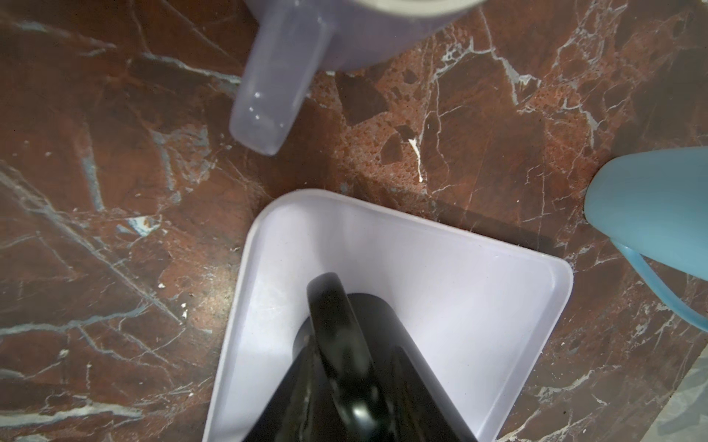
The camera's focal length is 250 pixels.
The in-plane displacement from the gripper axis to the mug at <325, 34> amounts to 0.006 meters to the left and 0.098 meters up.
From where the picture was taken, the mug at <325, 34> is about 0.059 meters away.
